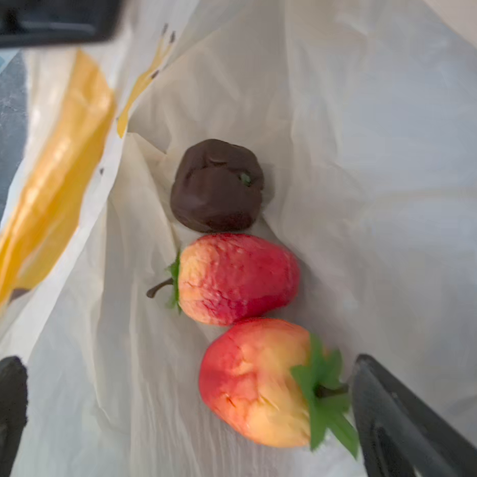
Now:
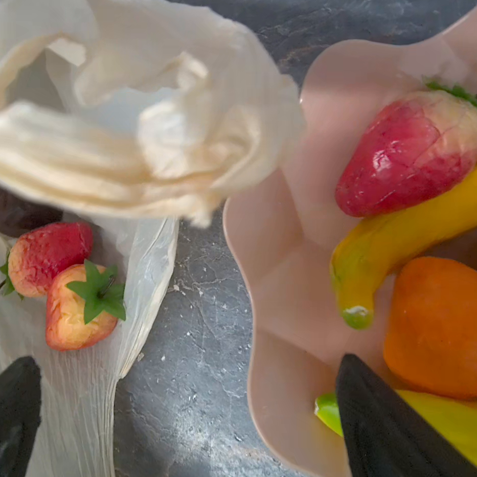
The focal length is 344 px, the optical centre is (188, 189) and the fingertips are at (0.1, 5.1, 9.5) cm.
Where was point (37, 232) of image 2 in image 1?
[230, 243]
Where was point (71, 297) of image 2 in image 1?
[281, 380]
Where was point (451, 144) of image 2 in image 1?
out of view
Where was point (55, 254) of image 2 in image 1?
[251, 287]
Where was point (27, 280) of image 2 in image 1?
[204, 304]
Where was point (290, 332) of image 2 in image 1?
out of view
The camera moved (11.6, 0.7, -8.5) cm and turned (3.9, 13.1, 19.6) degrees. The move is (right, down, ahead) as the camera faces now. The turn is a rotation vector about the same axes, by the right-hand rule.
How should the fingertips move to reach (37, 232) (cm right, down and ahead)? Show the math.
Same point in image 1: (230, 243)
Lens distortion: small
With the camera's turn undone = (230, 243) rotated by (-3.9, -13.1, -19.6) degrees = (172, 262)
Disparity in x = 172 - 37 = 135 px
Pixels from centre = 172 - 188 = -16 px
Depth = (focal length × move right - pixels from centre × move ahead) / disparity = (344 × 11.6 - (-16) × (-8.5)) / 135 = (3990.4 - 136) / 135 = 3854.4 / 135 = 28.6 cm
Right of the camera ≈ -12.5 cm
Down from the camera ≈ 3.3 cm
Offset = (right, down, depth) - fingertips = (-12.5, 3.3, 28.6) - (0.1, 5.1, 9.5) = (-12.6, -1.8, 19.1) cm
If I closed now, would that point be between the fingertips? no
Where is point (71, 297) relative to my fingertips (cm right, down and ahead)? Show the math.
Same point in image 1: (281, 380)
Lens distortion: small
With the camera's turn undone = (281, 380) rotated by (-3.9, -13.1, -19.6) degrees = (264, 371)
Disparity in x = 264 - 71 = 193 px
Pixels from centre = 264 - 188 = 76 px
Depth = (focal length × move right - pixels from centre × move ahead) / disparity = (344 × 11.6 - 76 × (-8.5)) / 193 = (3990.4 - (-646)) / 193 = 4636.4 / 193 = 24.0 cm
Right of the camera ≈ -8.1 cm
Down from the camera ≈ 7.0 cm
Offset = (right, down, depth) - fingertips = (-8.1, 7.0, 24.0) - (0.1, 5.1, 9.5) = (-8.2, 1.9, 14.5) cm
If I closed now, would that point be between the fingertips? no
